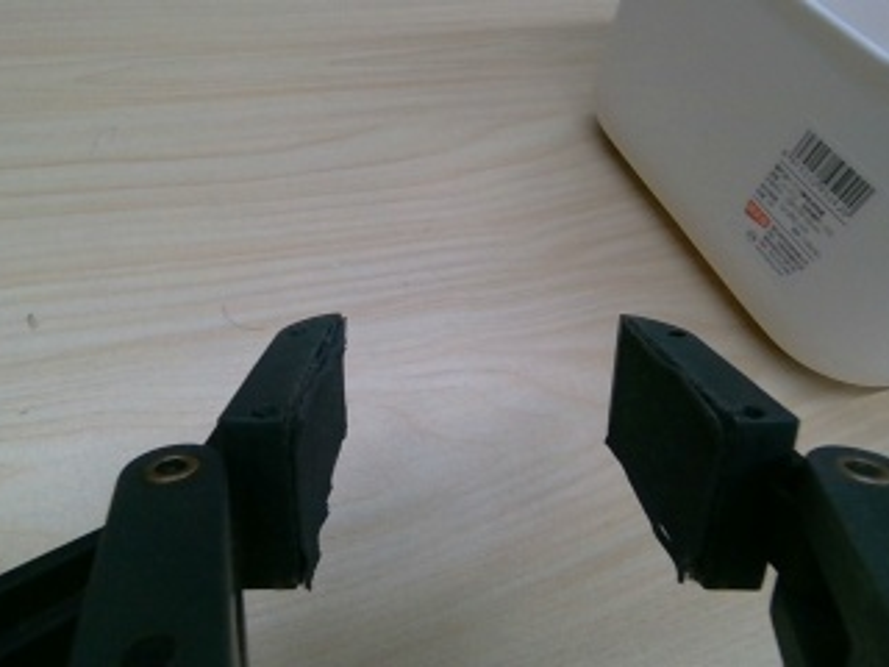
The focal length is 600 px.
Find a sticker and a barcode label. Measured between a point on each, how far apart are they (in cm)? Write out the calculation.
Sticker: pixel (812, 193), depth ≈ 15.8 cm
Barcode label: pixel (812, 154), depth ≈ 15.6 cm
Offset across the image ≈ 1.0 cm
Depth offset = 15.8 - 15.6 = 0.2 cm
Total distance = √(offset across the image² + depth offset²) = √(1.0² + 0.2²) = 1.0 cm
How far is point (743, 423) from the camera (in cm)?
7.1
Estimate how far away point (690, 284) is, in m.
0.21
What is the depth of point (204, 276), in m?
0.18
